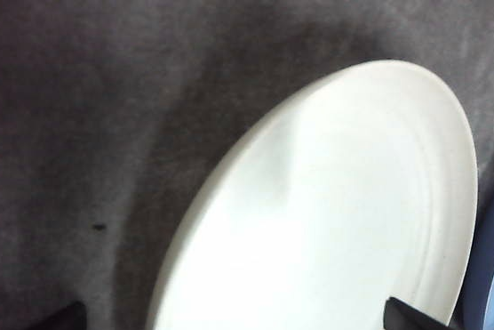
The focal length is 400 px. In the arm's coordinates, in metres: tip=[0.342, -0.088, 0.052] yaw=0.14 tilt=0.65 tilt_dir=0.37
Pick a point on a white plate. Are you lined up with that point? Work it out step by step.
White plate: at (338, 209)
Spot straight below the gripper: (190, 281)
Gap right in the image ≈ 0.080 m
Gap up in the image ≈ 0.017 m
Image right, in the arm's axes = (cos(yaw), sin(yaw)) = (cos(0.14), sin(0.14)) = (0.990, 0.140)
Image up, in the arm's axes = (-sin(yaw), cos(yaw)) = (-0.140, 0.990)
Move = gap right × image right + gap up × image up = 0.080 × (0.990, 0.140) + 0.017 × (-0.140, 0.990) = (0.077, 0.028) m
Target = tip + move = (0.342, -0.088) + (0.077, 0.028) = (0.419, -0.060) m
Length of the move = √(0.077² + 0.028²) = 0.082 m
Lined up (within 0.02 m)? 0.082 ≥ 0.02, so no
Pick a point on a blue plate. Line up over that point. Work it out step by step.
Blue plate: at (490, 277)
Spot straight below the gripper: (190, 281)
Gap right in the image ≈ 0.227 m
Gap up in the image ≈ -0.048 m
Image right, in the arm's axes = (cos(yaw), sin(yaw)) = (cos(0.14), sin(0.14)) = (0.990, 0.140)
Image up, in the arm's axes = (-sin(yaw), cos(yaw)) = (-0.140, 0.990)
Move = gap right × image right + gap up × image up = 0.227 × (0.990, 0.140) + (-0.048) × (-0.140, 0.990) = (0.231, -0.016) m
Target = tip + move = (0.342, -0.088) + (0.231, -0.016) = (0.573, -0.104) m
Length of the move = √(0.231² + (-0.016)²) = 0.232 m
Lined up before the move (within 0.02 m)? 0.232 ≥ 0.02, so no
